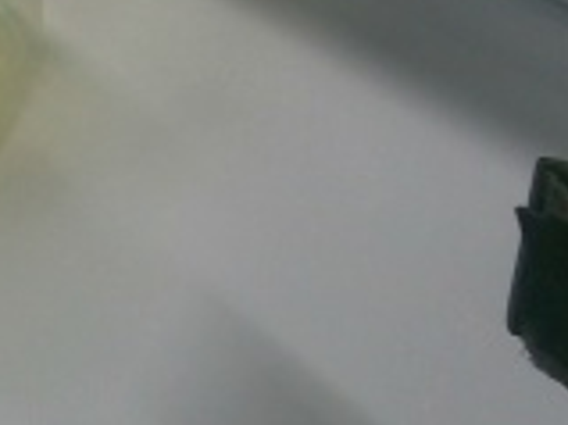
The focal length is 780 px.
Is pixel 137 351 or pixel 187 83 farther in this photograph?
pixel 187 83

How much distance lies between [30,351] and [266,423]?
49 millimetres

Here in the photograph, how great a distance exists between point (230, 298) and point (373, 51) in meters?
0.074

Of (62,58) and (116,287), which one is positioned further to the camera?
(62,58)

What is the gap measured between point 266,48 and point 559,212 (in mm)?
117

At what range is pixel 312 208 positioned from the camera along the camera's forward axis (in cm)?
17.6

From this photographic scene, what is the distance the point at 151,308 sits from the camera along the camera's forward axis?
6.39 inches

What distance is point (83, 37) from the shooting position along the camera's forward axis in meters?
0.200

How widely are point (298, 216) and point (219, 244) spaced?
0.060 feet

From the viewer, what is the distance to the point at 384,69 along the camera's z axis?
196 mm

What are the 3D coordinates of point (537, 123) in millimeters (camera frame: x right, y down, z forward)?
(55, -20, 189)

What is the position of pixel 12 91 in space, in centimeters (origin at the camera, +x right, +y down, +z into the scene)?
(-6.9, -3.1, 19.0)

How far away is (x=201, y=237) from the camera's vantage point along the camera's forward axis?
171 millimetres

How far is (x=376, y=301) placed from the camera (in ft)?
0.545

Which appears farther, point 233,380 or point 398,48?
point 398,48

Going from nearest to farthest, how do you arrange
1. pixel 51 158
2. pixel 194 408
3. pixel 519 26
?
pixel 194 408, pixel 51 158, pixel 519 26

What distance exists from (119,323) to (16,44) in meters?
0.087

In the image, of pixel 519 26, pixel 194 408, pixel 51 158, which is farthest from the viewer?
pixel 519 26

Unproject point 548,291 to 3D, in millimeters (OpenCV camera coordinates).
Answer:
(29, 8, 97)

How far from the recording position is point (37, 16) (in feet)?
0.667

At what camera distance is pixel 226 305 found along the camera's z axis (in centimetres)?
16.4

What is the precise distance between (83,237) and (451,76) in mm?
94

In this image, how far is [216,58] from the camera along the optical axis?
0.645 ft
